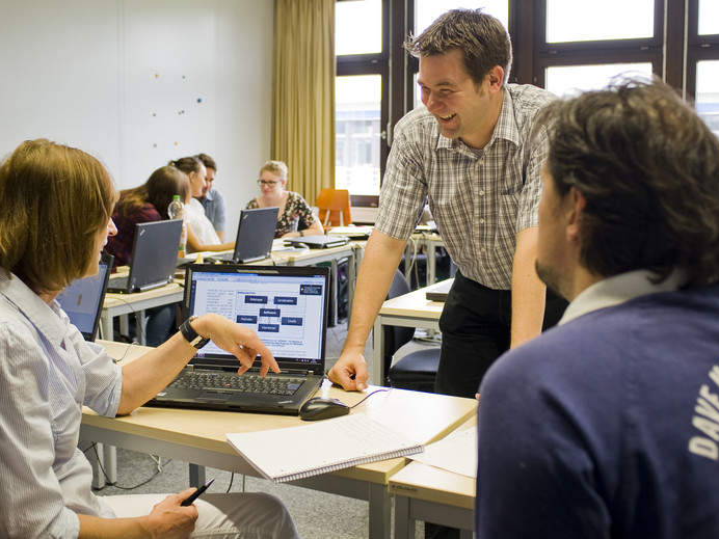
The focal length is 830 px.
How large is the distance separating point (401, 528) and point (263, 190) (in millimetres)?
4948

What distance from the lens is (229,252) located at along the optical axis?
4755 millimetres

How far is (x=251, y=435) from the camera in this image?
1580mm

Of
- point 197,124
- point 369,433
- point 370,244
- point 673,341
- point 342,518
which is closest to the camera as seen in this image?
point 673,341

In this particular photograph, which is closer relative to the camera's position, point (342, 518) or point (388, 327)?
point (342, 518)

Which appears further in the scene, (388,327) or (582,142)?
(388,327)

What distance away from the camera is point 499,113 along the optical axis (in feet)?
6.71

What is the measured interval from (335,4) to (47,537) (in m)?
7.72

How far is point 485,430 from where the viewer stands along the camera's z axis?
786mm

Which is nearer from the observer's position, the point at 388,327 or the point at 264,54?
the point at 388,327

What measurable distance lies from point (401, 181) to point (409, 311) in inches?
42.7

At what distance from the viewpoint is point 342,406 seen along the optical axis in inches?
67.9

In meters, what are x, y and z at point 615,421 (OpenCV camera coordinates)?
(0.22, 0.13, 0.73)

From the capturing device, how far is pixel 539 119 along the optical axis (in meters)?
0.99

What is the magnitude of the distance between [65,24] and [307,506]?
14.5ft

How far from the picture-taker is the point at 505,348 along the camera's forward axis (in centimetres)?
227

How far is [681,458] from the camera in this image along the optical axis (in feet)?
2.39

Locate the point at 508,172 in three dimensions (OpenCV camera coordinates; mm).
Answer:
(367, -239, 2080)

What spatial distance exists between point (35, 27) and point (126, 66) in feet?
3.15

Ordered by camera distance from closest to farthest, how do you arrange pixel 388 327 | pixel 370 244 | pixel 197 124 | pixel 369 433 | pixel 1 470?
pixel 1 470, pixel 369 433, pixel 370 244, pixel 388 327, pixel 197 124

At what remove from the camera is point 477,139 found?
207 cm

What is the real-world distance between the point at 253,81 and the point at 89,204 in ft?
23.3

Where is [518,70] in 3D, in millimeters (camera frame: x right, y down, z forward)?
(1480, -1857, 7835)
